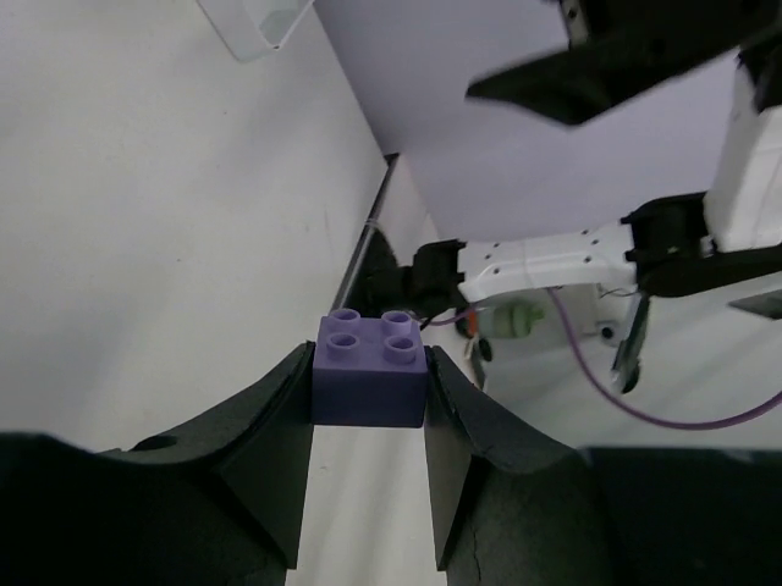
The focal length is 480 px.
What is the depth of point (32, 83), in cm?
30.2
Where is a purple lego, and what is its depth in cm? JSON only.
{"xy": [370, 372], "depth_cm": 12.2}
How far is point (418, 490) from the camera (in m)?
0.77
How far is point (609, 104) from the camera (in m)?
0.23
